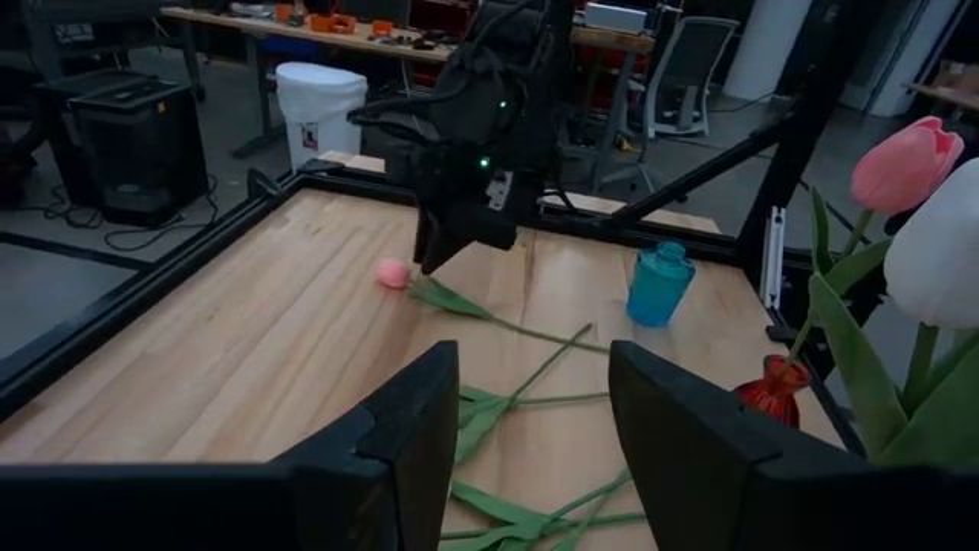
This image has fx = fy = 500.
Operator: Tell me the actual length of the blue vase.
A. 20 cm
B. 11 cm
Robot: B
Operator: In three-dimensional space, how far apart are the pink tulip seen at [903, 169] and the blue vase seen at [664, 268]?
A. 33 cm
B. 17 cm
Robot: A
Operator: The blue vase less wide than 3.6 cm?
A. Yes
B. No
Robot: B
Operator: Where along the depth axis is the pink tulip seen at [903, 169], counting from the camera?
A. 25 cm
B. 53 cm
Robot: A
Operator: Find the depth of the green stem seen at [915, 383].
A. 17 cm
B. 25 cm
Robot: A
